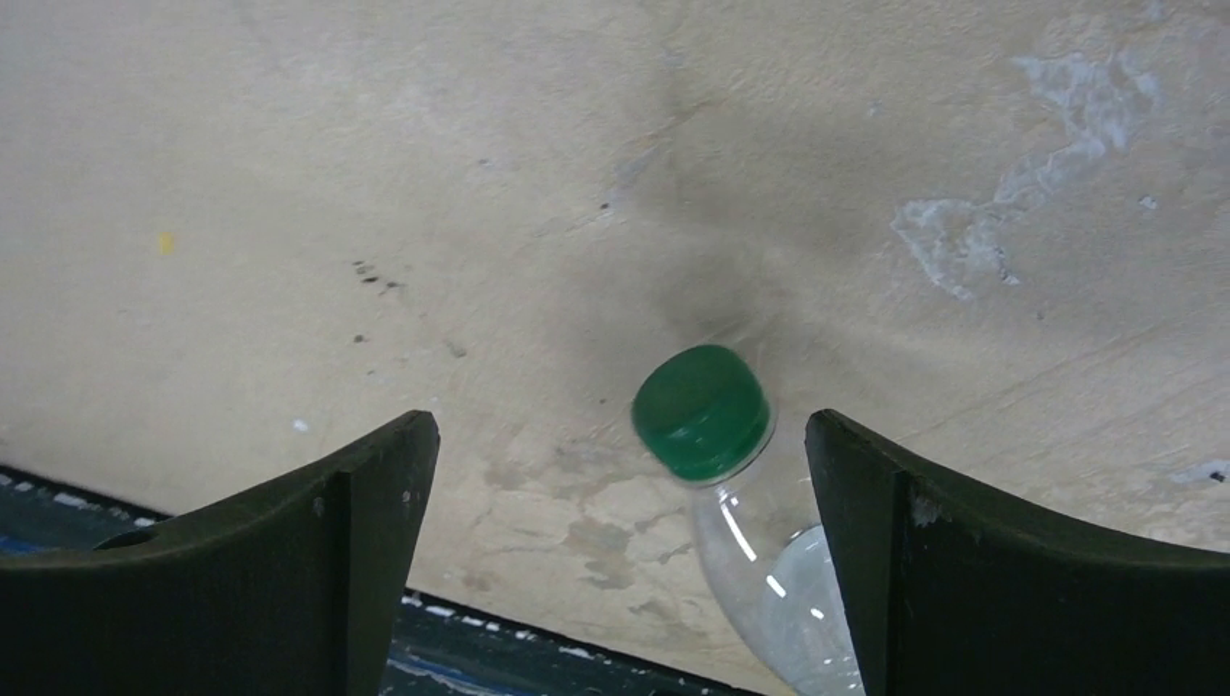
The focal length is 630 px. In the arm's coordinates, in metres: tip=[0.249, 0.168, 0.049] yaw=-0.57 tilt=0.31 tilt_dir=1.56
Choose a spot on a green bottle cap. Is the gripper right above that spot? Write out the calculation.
Green bottle cap: at (702, 413)
Going straight down, the gripper lands at: (628, 391)
Error right in the picture ~ 0.019 m
Error up in the picture ~ 0.005 m, ignoring height (the point only appears below the landing spot because of the viewpoint)
Picture right, in the arm's axes = (cos(yaw), sin(yaw)) = (cos(-0.57), sin(-0.57)) = (0.842, -0.540)
Picture up, in the arm's axes = (-sin(yaw), cos(yaw)) = (0.540, 0.842)
Move = error right * picture right + error up * picture up = 0.019 * (0.842, -0.540) + 0.005 * (0.540, 0.842) = (0.019, -0.006) m
Target = tip + move = (0.249, 0.168) + (0.019, -0.006) = (0.268, 0.162) m
Distance to move = sqrt(0.019**2 + (-0.006)**2) = 0.01992 m
Lined up (within 0.02 m)? 0.01992 < 0.02, so yes
